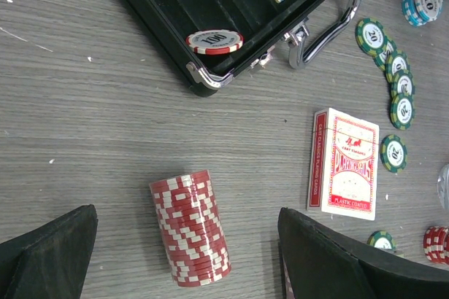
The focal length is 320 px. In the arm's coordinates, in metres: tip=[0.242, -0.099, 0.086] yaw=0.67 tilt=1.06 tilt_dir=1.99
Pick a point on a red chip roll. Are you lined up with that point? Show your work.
Red chip roll: at (182, 193)
Going straight down, the gripper lands at: (142, 216)
Offset right in the picture ≈ 0.013 m
Offset up in the picture ≈ 0.013 m
Picture right, in the arm's axes = (cos(yaw), sin(yaw)) = (cos(0.67), sin(0.67)) = (0.784, 0.621)
Picture up, in the arm's axes = (-sin(yaw), cos(yaw)) = (-0.621, 0.784)
Move = offset right × picture right + offset up × picture up = 0.013 × (0.784, 0.621) + 0.013 × (-0.621, 0.784) = (0.002, 0.018) m
New position = tip + move = (0.242, -0.099) + (0.002, 0.018) = (0.244, -0.081) m
Length of the move = √(0.002² + 0.018²) = 0.018 m
Lined up (within 0.02 m)? 0.018 < 0.02, so yes
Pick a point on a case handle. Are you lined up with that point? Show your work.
Case handle: at (300, 57)
Going straight down, the gripper lands at: (142, 216)
Offset right in the picture ≈ 0.124 m
Offset up in the picture ≈ 0.130 m
Picture right, in the arm's axes = (cos(yaw), sin(yaw)) = (cos(0.67), sin(0.67)) = (0.784, 0.621)
Picture up, in the arm's axes = (-sin(yaw), cos(yaw)) = (-0.621, 0.784)
Move = offset right × picture right + offset up × picture up = 0.124 × (0.784, 0.621) + 0.130 × (-0.621, 0.784) = (0.016, 0.179) m
New position = tip + move = (0.242, -0.099) + (0.016, 0.179) = (0.258, 0.080) m
Length of the move = √(0.016² + 0.179²) = 0.180 m
Lined up (within 0.02 m)? 0.180 ≥ 0.02, so no
